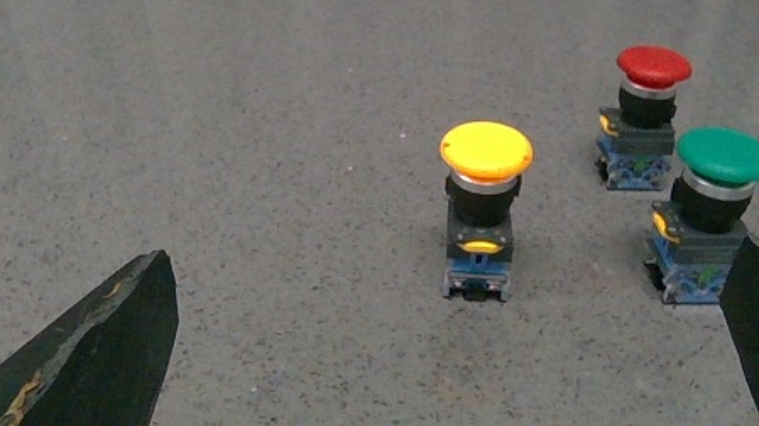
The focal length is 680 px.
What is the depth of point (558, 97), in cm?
48.2
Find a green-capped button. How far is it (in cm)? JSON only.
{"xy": [722, 156], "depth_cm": 27.4}
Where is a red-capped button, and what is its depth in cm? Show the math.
Position in the image: (658, 68)
Edges: (621, 67), (692, 67)
Apparent size = 692 - 621 = 71 px
Real size ≈ 3.6 cm
Distance from the camera = focal length · real size / apparent size = 680 · 3.6 / 71 = 34.5 cm
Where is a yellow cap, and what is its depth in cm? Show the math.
Position in the image: (482, 149)
Edges: (440, 152), (531, 152)
Apparent size = 531 - 440 = 91 px
Real size ≈ 3.8 cm
Distance from the camera = focal length · real size / apparent size = 680 · 3.8 / 91 = 28.4 cm
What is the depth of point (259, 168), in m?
0.400
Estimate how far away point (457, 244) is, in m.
0.288
